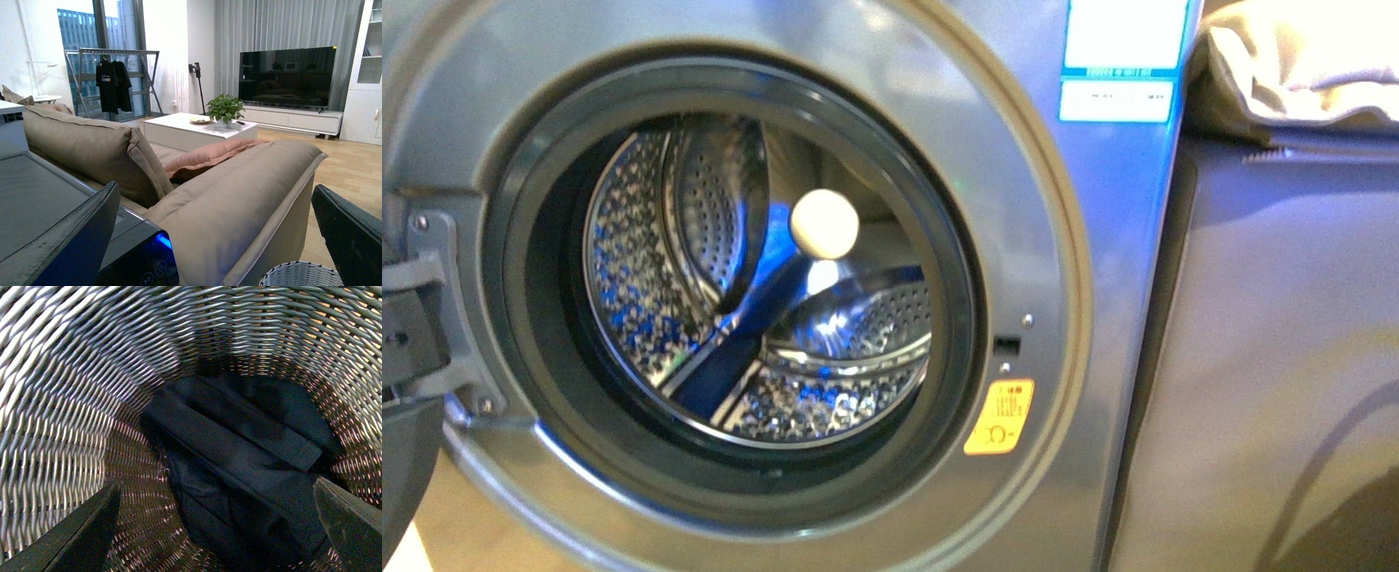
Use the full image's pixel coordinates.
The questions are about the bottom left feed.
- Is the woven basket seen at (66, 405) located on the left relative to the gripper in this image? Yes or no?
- yes
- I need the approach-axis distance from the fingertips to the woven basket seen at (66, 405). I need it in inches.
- 6.5 inches
